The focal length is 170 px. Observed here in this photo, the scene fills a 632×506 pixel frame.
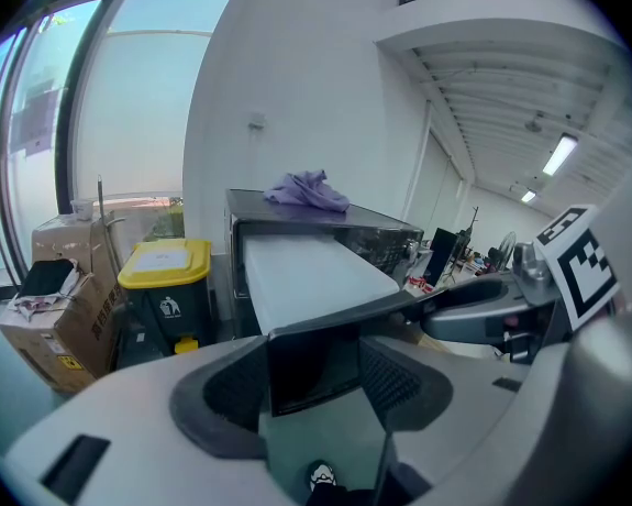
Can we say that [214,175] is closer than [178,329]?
No

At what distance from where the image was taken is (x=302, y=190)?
16.61 inches

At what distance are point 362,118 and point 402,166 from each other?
85.3cm

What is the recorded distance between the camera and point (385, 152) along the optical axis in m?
1.423

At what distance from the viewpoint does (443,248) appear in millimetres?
2579

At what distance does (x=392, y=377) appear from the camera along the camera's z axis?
6.1 cm

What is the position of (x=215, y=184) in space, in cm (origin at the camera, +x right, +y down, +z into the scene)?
(-54.3, -37.9, 78.4)

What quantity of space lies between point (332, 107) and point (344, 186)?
60.9 cm

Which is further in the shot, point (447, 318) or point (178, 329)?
point (178, 329)

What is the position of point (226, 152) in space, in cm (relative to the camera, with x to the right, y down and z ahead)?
(-47.5, -54.6, 74.8)

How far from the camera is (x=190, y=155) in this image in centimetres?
64.1

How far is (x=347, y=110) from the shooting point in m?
1.019

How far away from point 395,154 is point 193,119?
5.781 ft

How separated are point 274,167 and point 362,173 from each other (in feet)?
2.650

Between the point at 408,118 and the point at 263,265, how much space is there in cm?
224.7

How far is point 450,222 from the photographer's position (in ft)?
14.056

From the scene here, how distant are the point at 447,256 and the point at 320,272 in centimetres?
336.1

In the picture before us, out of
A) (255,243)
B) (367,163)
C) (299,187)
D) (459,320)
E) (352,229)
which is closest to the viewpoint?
(459,320)

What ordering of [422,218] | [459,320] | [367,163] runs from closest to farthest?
[459,320]
[367,163]
[422,218]

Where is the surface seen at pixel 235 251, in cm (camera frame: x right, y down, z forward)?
(-12.1, -0.3, 23.4)

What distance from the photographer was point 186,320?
598 mm

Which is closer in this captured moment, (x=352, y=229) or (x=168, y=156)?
(x=352, y=229)

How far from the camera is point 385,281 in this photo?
0.168 meters
